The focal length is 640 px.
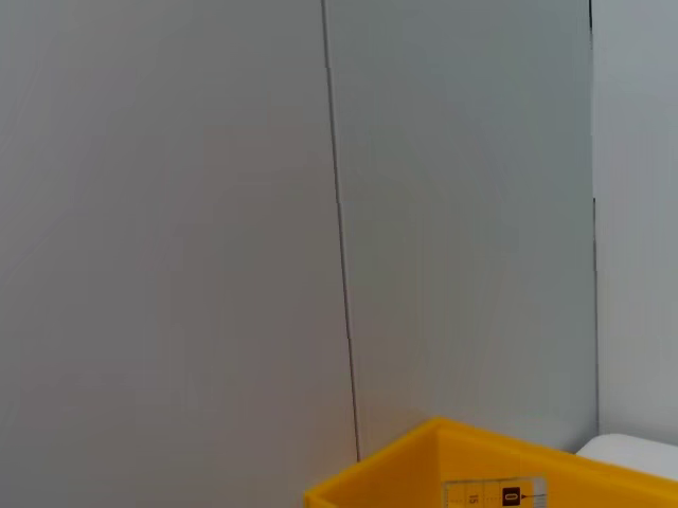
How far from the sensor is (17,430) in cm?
27.3

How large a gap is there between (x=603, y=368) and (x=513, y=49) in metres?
0.392

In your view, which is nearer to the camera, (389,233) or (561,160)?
(389,233)

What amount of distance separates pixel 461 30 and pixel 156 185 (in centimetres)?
29.9

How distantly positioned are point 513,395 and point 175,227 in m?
0.394

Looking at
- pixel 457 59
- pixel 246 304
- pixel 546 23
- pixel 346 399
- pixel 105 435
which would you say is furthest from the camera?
pixel 546 23

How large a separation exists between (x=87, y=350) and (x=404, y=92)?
0.275 meters

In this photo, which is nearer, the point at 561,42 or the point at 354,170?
the point at 354,170

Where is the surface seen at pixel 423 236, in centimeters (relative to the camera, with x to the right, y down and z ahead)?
(6.8, -1.5, 47.8)

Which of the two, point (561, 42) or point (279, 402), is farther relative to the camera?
point (561, 42)

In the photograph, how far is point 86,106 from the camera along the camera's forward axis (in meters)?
0.286

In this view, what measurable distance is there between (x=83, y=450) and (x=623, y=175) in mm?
611

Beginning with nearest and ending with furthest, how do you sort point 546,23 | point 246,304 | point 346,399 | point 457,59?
point 246,304, point 346,399, point 457,59, point 546,23

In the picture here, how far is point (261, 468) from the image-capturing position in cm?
37.2

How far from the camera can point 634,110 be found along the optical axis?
68.1 cm

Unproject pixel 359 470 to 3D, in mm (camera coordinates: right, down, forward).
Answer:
(18, 139, 421)

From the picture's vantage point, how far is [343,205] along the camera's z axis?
0.412 m

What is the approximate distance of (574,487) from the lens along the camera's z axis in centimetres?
41.4

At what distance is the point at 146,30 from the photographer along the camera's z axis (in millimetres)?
305

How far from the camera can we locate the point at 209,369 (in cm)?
34.2

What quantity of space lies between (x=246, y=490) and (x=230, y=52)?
0.240m

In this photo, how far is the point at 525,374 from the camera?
613mm

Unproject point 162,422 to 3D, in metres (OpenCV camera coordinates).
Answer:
(-0.084, 0.083, 0.323)
